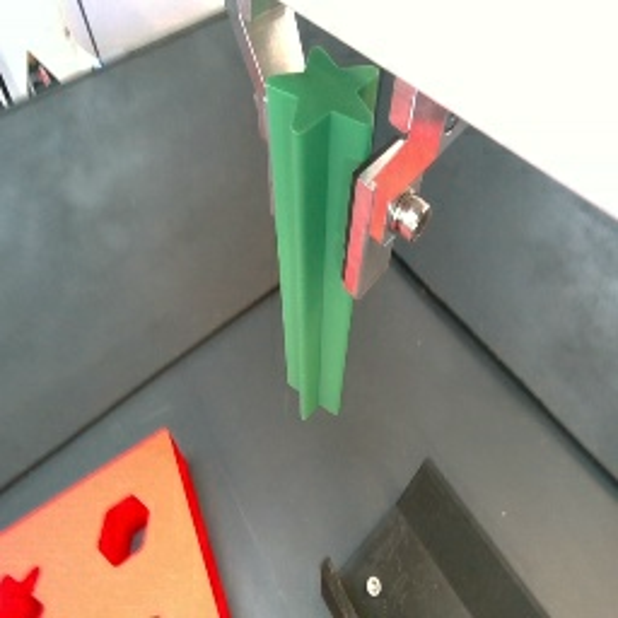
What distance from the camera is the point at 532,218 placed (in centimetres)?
34.4

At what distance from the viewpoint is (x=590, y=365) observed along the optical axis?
1.023ft

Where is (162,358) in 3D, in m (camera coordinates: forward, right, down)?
(0.370, -0.136, 0.035)

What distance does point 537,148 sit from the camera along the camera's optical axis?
73 millimetres

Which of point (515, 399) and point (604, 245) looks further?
point (515, 399)

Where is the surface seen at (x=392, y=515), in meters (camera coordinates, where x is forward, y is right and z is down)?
(0.297, 0.071, 0.121)

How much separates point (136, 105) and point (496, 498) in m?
0.408

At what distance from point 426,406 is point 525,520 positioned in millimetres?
99

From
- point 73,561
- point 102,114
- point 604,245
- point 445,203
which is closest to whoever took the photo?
point 73,561

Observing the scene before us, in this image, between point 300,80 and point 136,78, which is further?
point 136,78

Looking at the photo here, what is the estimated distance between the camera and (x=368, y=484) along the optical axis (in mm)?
316

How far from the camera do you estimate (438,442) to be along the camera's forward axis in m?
0.330

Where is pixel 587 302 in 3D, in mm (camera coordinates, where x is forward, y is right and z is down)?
(315, 241, -5)

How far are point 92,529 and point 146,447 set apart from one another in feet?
0.171

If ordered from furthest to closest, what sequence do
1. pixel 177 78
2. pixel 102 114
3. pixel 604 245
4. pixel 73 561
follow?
1. pixel 177 78
2. pixel 102 114
3. pixel 604 245
4. pixel 73 561

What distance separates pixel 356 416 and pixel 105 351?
0.775 ft

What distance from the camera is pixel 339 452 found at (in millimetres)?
330

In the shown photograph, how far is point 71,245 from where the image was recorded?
33.4 centimetres

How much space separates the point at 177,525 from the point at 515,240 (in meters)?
0.341

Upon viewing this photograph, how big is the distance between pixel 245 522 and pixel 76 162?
27.6 cm

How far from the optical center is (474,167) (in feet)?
1.240

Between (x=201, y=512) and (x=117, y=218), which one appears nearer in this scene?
(x=201, y=512)

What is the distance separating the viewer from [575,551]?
0.284m
